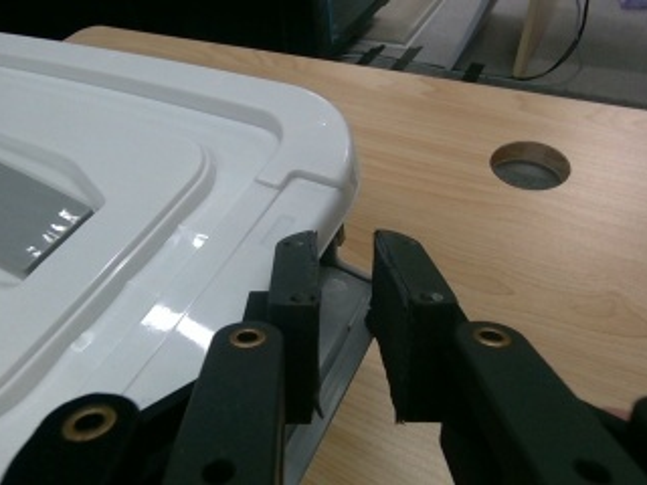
the grey latch at (336, 312) depth = 10.8 centimetres
the spot at pixel (476, 45)/the spot at pixel (104, 314) farther from lens = the spot at pixel (476, 45)
closest to lens, the spot at pixel (98, 461) or the spot at pixel (617, 225) = the spot at pixel (98, 461)
